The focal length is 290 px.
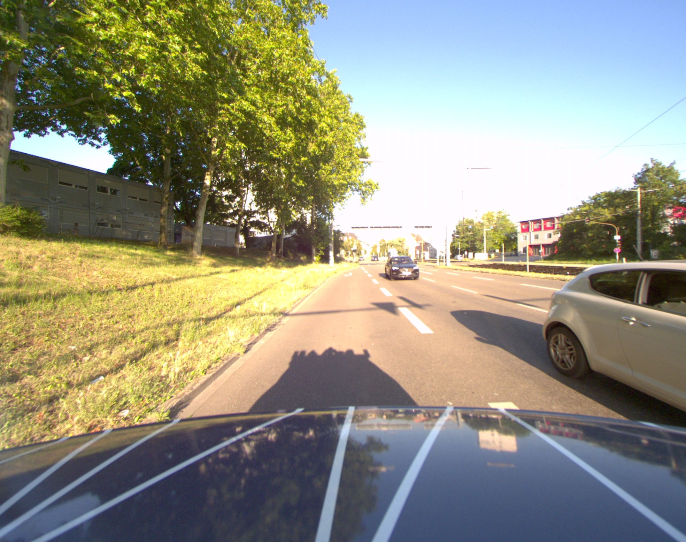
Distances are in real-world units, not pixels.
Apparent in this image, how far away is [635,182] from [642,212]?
5107 millimetres

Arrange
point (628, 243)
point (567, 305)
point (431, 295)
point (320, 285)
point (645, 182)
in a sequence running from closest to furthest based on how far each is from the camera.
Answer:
point (567, 305)
point (431, 295)
point (320, 285)
point (645, 182)
point (628, 243)

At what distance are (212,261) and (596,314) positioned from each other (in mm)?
19706

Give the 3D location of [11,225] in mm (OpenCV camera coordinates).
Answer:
(-10795, -1505, 9790)

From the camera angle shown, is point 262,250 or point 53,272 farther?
point 262,250

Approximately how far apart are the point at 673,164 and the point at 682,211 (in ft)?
30.1

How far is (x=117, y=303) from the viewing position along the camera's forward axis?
7380mm

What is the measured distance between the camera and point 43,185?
2149 centimetres

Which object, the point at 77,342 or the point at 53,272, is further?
the point at 53,272

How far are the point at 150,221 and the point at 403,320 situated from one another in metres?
29.9

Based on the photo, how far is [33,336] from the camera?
16.2 feet

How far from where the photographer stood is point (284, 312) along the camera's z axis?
8.90 meters

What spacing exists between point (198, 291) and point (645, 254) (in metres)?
59.1

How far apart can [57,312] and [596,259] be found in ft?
203

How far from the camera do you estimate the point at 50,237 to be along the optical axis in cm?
1231

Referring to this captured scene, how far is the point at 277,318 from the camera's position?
7.64 metres

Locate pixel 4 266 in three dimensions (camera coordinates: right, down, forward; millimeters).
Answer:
(-8523, -115, 7634)

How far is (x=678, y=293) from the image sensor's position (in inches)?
96.2

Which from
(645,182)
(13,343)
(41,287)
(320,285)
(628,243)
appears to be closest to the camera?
(13,343)

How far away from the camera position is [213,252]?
32305mm

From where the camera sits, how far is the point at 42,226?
11.1 m

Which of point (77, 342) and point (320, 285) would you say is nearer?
point (77, 342)

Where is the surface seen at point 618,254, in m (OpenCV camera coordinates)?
(42.87, -2.58, 43.78)
